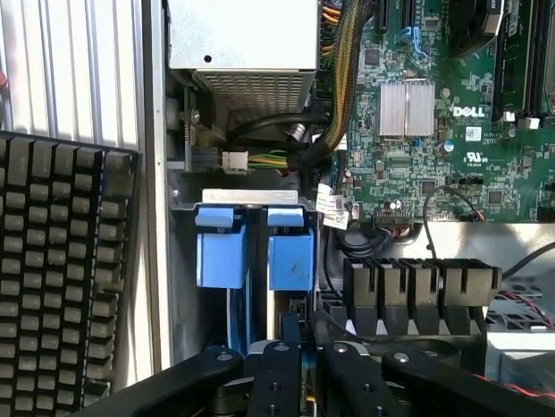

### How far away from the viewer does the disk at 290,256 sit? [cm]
16.7

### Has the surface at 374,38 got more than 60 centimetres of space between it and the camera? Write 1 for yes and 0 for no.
0

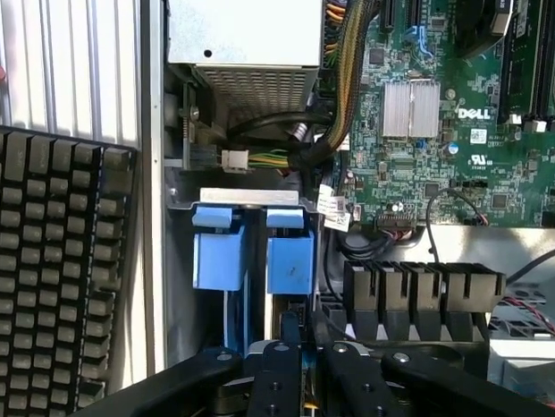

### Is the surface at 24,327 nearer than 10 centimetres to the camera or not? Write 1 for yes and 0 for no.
0

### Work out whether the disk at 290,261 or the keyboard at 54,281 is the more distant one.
keyboard

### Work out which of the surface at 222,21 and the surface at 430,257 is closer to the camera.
surface at 222,21

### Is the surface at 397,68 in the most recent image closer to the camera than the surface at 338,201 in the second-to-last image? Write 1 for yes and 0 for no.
0

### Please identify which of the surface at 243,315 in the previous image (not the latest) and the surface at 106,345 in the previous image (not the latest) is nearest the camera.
surface at 243,315 in the previous image (not the latest)

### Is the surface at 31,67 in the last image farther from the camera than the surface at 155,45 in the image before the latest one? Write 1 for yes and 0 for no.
1

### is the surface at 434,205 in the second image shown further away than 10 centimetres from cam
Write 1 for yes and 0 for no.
1

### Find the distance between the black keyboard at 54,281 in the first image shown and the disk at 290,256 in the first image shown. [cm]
24.1

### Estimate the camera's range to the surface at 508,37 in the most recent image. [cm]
28.0

